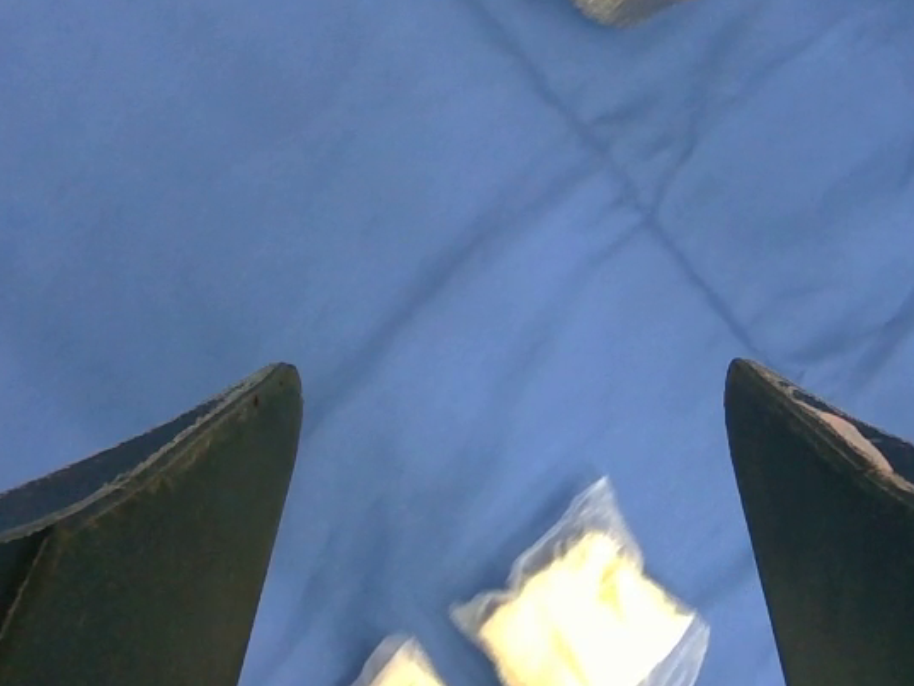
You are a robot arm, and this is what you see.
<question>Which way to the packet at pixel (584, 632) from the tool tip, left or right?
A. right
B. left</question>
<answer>A</answer>
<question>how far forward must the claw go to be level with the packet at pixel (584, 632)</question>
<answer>0.009 m</answer>
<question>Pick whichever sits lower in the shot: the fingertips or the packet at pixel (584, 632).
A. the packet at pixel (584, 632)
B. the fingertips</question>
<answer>A</answer>
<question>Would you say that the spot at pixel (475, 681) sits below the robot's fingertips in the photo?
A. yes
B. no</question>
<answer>A</answer>
